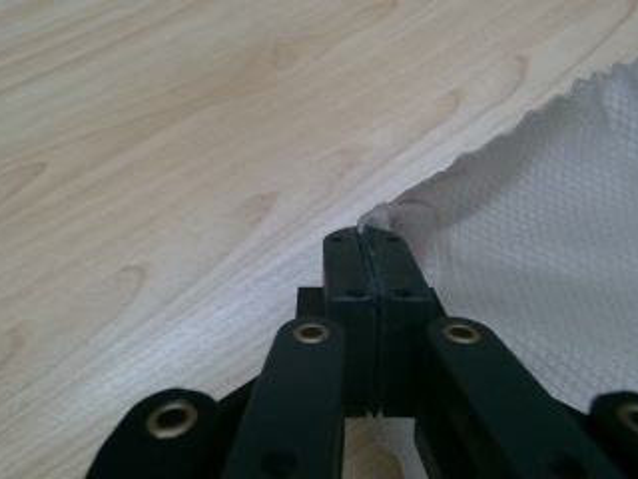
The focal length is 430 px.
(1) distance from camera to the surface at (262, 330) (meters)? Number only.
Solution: 0.134
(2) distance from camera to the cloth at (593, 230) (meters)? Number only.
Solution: 0.125
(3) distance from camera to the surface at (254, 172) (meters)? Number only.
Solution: 0.159
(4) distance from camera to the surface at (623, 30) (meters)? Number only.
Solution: 0.178
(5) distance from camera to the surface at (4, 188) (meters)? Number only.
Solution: 0.164
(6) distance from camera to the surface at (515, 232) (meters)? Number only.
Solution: 0.127
